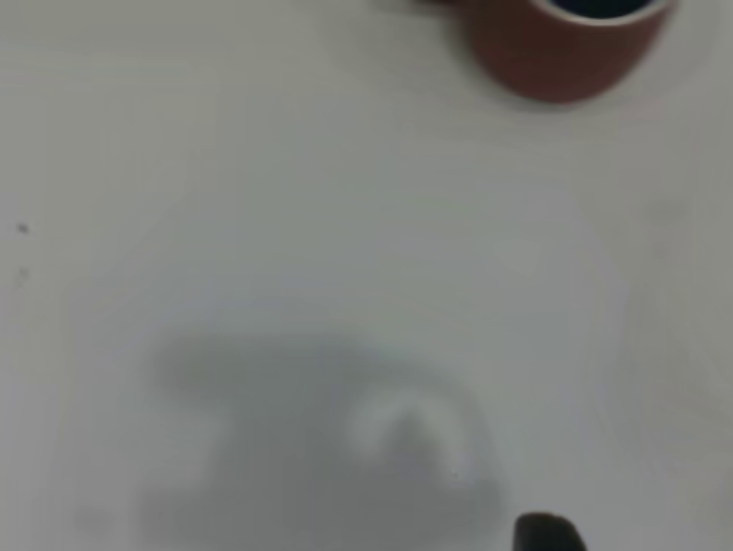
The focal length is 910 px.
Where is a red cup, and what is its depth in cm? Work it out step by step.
Position in the image: (552, 51)
Edges: (473, 51), (645, 51)
Size in pixels = 645 - 473 = 172 px
Real size: about 7.9 cm
Distance = focal length * real size / size in pixels = 910 * 7.9 / 172 = 41.8 cm
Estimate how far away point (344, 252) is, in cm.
43.6
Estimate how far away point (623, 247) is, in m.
0.442
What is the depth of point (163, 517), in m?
0.426
